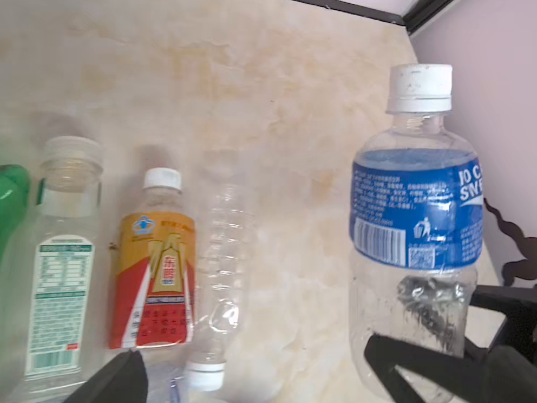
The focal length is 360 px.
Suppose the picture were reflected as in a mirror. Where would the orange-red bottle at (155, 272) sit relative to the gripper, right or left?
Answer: right
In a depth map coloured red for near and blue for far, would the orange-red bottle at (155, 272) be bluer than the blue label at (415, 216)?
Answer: yes
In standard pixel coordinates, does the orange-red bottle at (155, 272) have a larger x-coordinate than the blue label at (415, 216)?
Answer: no
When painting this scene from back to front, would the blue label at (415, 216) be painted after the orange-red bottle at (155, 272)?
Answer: yes
